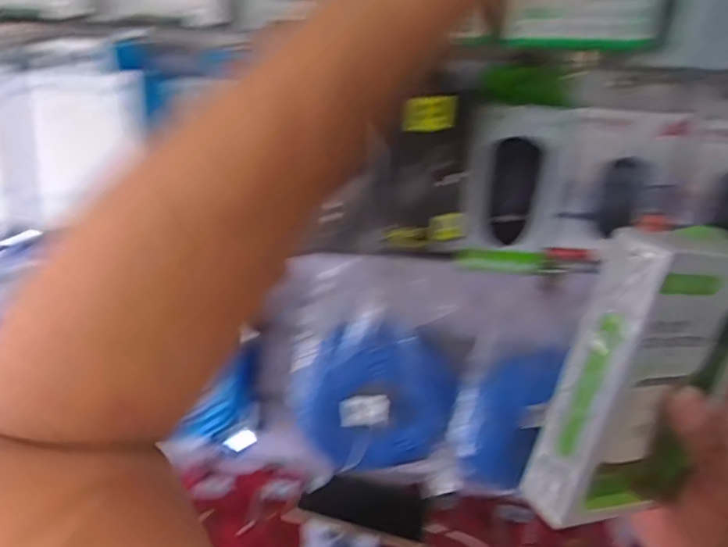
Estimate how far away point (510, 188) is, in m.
0.484
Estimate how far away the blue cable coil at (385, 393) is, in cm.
60.8
